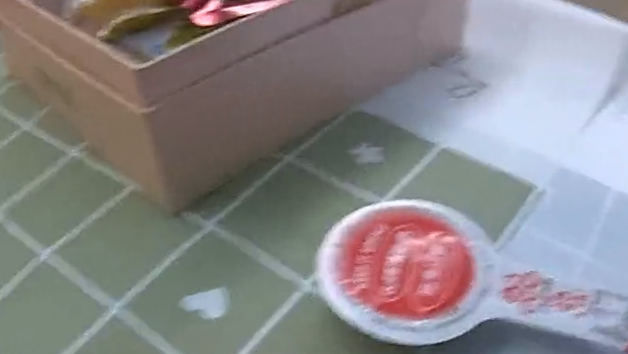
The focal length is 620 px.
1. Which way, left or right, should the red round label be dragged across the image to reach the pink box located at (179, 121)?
Left.
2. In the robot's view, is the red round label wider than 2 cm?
Yes.
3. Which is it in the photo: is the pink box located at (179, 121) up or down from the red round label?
Up.
